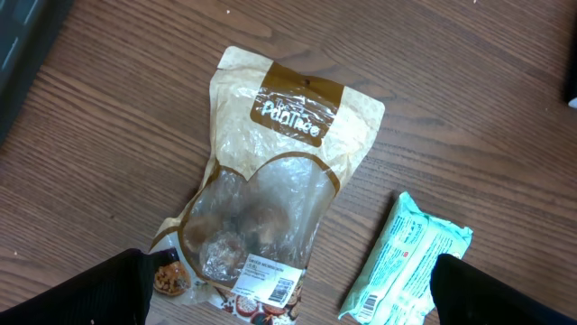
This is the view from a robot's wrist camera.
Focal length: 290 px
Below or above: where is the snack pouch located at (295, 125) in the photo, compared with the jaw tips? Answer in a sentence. The snack pouch located at (295, 125) appears above the jaw tips in the photo.
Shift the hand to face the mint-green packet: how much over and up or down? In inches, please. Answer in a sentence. The end effector points straight at the mint-green packet after shifting 3.6 in right and 6.0 in down.
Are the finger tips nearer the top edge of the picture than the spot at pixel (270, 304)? Yes.
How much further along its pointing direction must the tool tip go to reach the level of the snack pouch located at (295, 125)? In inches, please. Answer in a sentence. Moving straight along its axis, the tool tip reaches the level of the snack pouch located at (295, 125) after 6.7 in.
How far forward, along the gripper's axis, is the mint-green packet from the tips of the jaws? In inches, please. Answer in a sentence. Depth-wise, along the approach, the mint-green packet lies in front of the fingers by 4.4 in.
